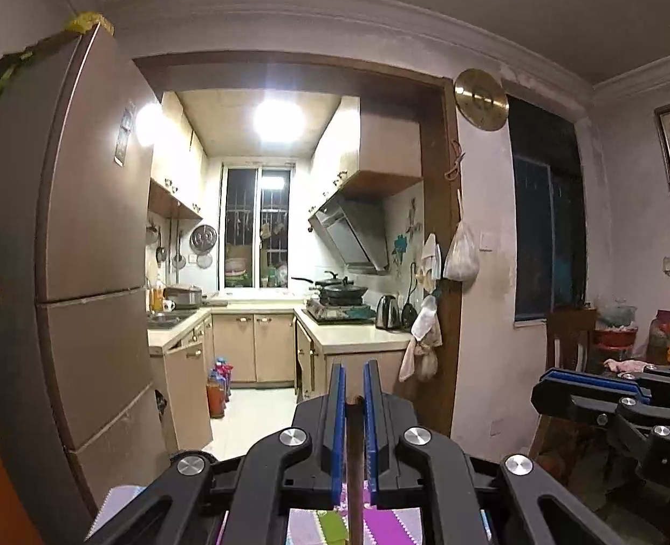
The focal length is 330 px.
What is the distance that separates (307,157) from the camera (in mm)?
3416

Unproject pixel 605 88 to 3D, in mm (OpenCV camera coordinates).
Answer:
(1889, -1341, 1489)

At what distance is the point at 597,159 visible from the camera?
67.37 inches

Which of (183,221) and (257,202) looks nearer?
(183,221)

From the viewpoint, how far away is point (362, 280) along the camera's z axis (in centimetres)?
265.7

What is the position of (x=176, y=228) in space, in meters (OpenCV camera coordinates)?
(-1.632, -0.457, 3.134)

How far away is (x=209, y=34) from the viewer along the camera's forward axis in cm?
116.9

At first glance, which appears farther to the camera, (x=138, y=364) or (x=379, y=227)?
(x=379, y=227)

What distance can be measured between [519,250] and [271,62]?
153.7cm

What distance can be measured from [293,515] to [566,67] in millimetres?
2634

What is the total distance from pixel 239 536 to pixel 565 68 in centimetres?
257.1

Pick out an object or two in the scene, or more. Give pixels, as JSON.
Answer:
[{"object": "vertical chopstick", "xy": [355, 511]}]

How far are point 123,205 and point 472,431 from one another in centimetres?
180.2

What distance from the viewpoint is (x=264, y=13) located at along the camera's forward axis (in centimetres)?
121.4

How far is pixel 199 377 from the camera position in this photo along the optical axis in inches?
69.60

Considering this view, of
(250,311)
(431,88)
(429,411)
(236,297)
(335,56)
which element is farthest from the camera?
(236,297)

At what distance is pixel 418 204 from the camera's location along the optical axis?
1.801m

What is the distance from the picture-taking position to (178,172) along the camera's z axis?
2.154 metres
